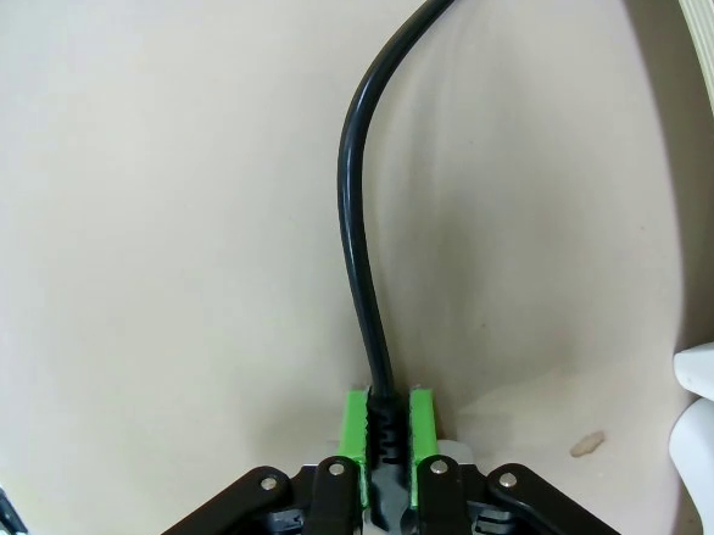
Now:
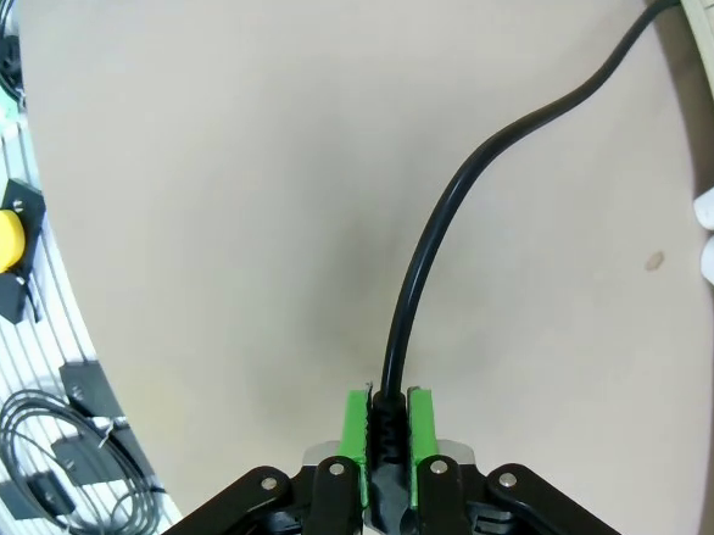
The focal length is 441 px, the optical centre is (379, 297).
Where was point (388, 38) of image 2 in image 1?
[168, 121]
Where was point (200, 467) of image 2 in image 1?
out of view
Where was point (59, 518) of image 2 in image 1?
[17, 534]
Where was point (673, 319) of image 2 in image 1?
[609, 508]
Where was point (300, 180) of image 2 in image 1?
[88, 318]
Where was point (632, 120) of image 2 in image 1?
[577, 227]
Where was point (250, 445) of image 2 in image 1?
out of view
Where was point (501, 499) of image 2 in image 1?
on the gripper
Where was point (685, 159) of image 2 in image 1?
[670, 287]
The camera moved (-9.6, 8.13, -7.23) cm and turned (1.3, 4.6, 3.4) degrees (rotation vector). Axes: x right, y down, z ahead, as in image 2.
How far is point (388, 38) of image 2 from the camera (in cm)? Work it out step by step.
Same point in image 1: (168, 121)
Lens distortion: too large to triangulate
Depth by eye ≈ 20.6 cm
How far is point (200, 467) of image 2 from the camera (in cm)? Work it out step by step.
Same point in image 1: out of view, so can't triangulate
Depth by eye ≈ 25.9 cm
